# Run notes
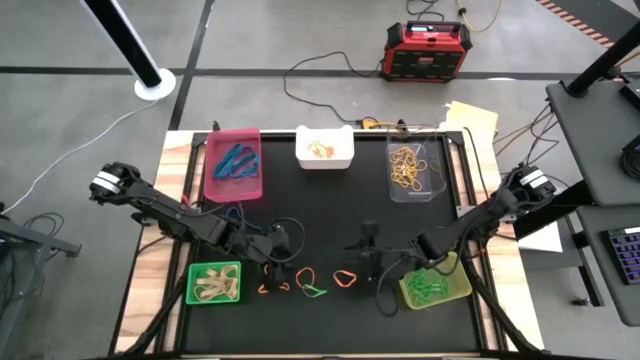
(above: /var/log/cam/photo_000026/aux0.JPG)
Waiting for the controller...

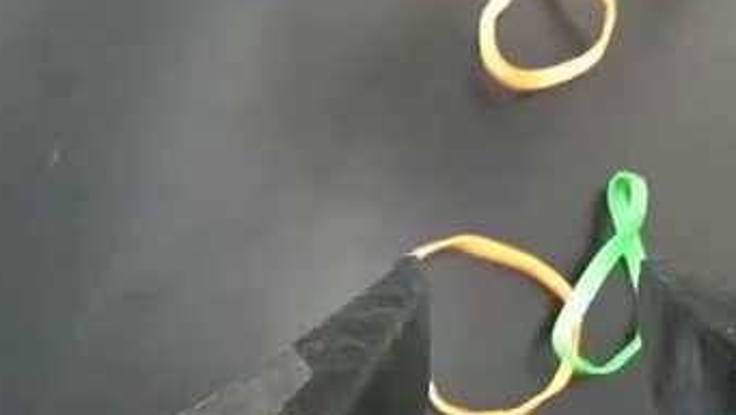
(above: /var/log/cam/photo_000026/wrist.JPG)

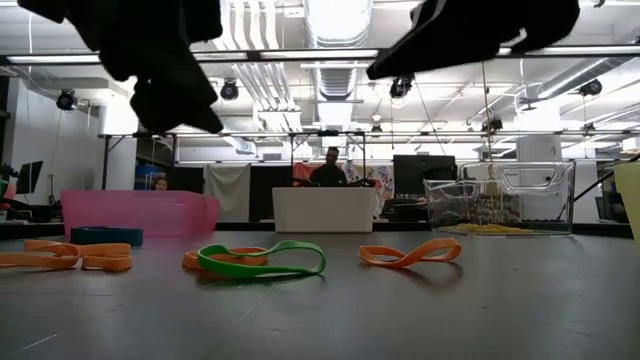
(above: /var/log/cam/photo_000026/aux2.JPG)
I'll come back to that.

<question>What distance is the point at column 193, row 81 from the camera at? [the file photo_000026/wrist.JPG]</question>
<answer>Approx. 22.6 cm</answer>
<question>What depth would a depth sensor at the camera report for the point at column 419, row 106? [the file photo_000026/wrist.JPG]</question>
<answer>Approx. 23.8 cm</answer>
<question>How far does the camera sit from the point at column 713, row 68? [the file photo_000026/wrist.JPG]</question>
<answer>Approx. 27.2 cm</answer>
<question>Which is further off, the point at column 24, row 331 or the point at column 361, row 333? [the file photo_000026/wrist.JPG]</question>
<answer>The point at column 24, row 331</answer>
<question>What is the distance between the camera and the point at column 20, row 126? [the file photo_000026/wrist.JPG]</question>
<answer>Approx. 21.1 cm</answer>
